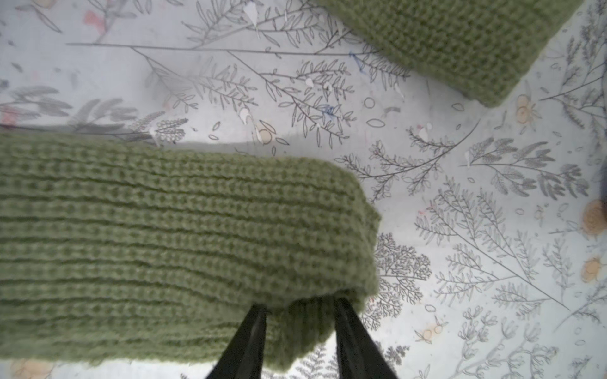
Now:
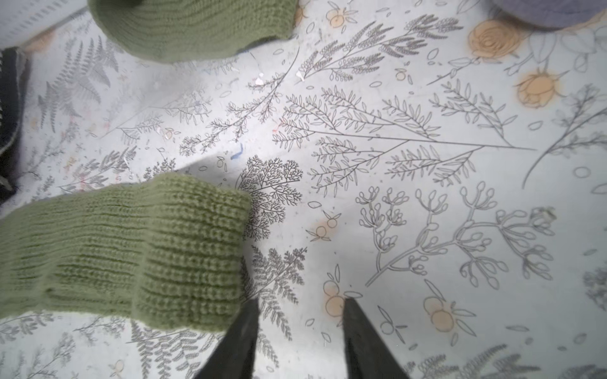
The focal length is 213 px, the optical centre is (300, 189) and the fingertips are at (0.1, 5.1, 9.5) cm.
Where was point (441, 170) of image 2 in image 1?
[523, 307]
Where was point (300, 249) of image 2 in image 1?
[404, 346]
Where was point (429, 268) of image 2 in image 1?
[486, 375]
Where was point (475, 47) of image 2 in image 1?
[584, 218]
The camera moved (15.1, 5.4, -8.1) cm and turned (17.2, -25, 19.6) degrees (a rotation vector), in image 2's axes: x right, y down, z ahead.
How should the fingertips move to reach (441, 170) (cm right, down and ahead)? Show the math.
In image 1: (523, 307)
Lens distortion: small
With the camera's turn undone = (523, 307) rotated by (-17.2, 25, -19.6) degrees = (1381, 411)
Parallax in x = 1381 - 441 = 940 px
Pixels from centre = 1381 - 300 = 1081 px
Depth = (focal length · move right - pixels from centre · move ahead) / parallax = (213 · 15.1 - 1081 · (-8.1)) / 940 = (3216.3 - (-8756.1)) / 940 = 11972.4 / 940 = 12.7 cm
Right of the camera = (x - centre x) · depth / focal length = (441 - 300) · 12.7 / 213 = 8.4 cm
Down from the camera = (y - centre y) · depth / focal length = (170 - 189) · 12.7 / 213 = -1.1 cm
Offset = (right, down, depth) - fingertips = (8.4, -1.1, 12.7) - (0.1, 5.1, 9.5) = (8.3, -6.2, 3.2) cm
Would the fingertips close on that exact spot? no
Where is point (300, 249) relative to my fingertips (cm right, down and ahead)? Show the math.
In image 1: (404, 346)
Lens distortion: small
With the camera's turn undone = (404, 346) rotated by (-17.2, 25, -19.6) degrees = (827, 529)
Parallax in x = 827 - 300 = 527 px
Pixels from centre = 827 - 300 = 527 px
Depth = (focal length · move right - pixels from centre · move ahead) / parallax = (213 · 15.1 - 527 · (-8.1)) / 527 = (3216.3 - (-4268.7)) / 527 = 7485 / 527 = 14.2 cm
Right of the camera ≈ 0.0 cm
Down from the camera ≈ 3.7 cm
Offset = (right, down, depth) - fingertips = (0.0, 3.7, 14.2) - (0.1, 5.1, 9.5) = (-0.1, -1.4, 4.7) cm
Would the fingertips close on that exact spot? no
